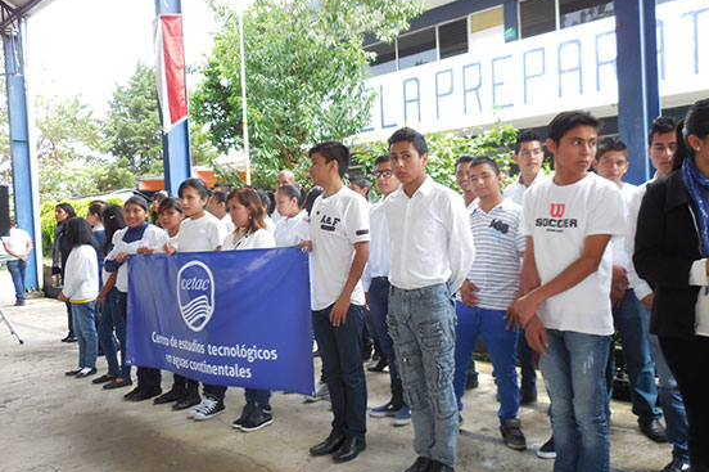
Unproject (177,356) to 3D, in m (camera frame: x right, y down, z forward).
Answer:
(-1.28, 0.88, 4.08)

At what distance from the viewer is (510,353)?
3360mm

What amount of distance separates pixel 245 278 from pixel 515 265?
5.65 ft

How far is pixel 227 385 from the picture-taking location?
3.70m

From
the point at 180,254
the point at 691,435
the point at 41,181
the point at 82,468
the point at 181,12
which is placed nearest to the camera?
the point at 691,435

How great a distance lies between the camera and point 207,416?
4080 mm

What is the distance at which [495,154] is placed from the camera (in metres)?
6.57

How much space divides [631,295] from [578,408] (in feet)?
3.93

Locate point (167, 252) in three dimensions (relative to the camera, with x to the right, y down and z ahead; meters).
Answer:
(-1.41, 0.13, 4.25)

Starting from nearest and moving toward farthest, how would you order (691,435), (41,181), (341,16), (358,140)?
(691,435) < (341,16) < (358,140) < (41,181)

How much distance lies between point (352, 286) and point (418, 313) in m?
0.47

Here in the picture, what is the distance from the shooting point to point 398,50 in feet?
44.4

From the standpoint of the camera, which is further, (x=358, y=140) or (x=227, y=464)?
(x=358, y=140)

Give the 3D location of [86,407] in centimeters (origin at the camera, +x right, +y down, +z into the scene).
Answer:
(-218, 139, 459)

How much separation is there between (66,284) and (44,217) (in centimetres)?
1493

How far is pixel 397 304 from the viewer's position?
290cm

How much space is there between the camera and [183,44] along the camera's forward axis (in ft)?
21.1

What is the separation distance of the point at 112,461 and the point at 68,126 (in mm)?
34326

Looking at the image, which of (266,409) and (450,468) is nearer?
(450,468)

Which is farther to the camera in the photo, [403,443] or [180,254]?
[180,254]

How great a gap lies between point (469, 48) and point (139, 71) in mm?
36520

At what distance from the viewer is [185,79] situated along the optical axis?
6.52 metres

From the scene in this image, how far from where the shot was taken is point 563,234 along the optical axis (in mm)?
2353
